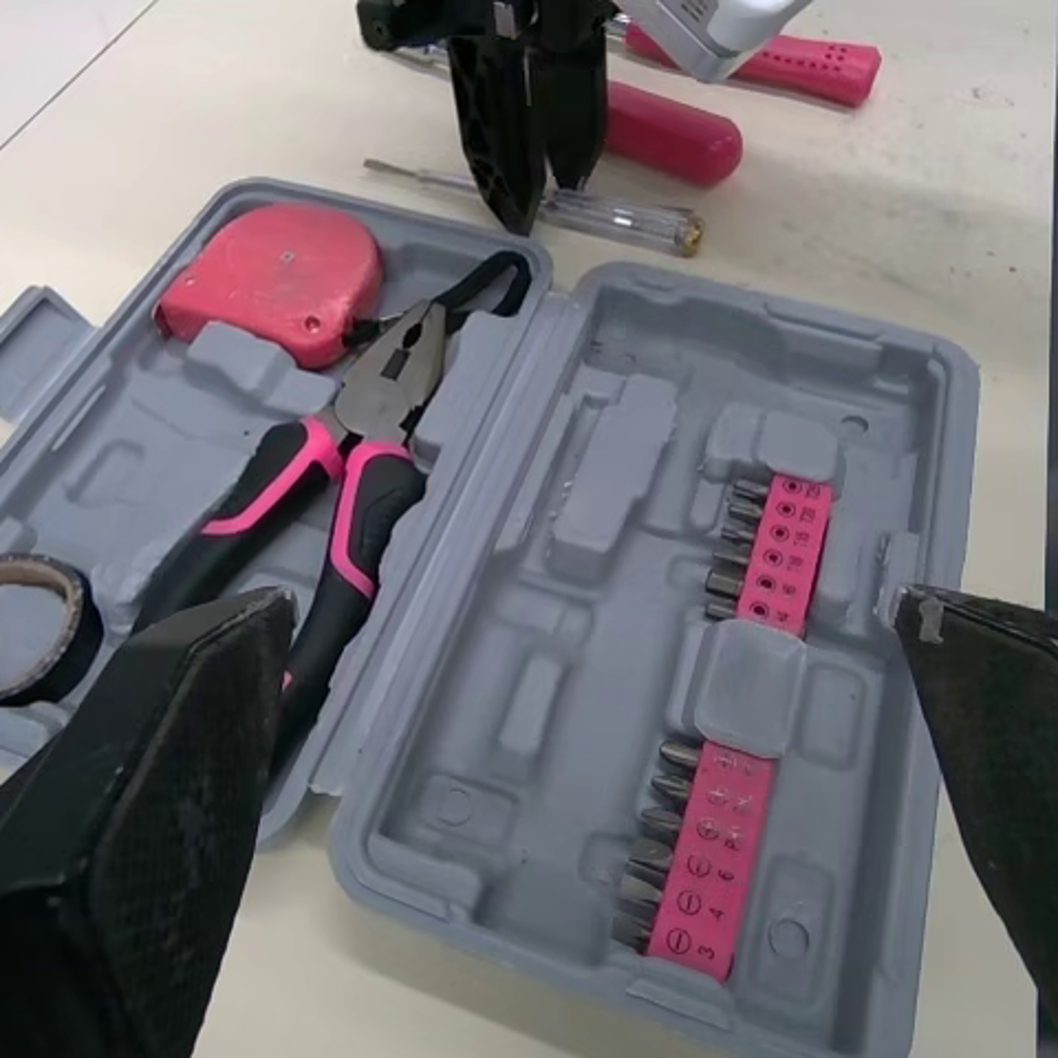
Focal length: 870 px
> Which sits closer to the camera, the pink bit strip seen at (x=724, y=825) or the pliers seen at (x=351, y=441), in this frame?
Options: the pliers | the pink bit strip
the pink bit strip
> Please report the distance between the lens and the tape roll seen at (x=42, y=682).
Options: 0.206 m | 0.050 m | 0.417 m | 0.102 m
0.206 m
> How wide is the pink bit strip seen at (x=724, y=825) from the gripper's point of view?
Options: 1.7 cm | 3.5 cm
1.7 cm
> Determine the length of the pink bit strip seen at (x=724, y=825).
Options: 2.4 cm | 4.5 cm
4.5 cm
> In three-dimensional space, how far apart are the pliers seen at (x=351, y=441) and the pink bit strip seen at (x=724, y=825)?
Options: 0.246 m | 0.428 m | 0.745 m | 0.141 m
0.141 m
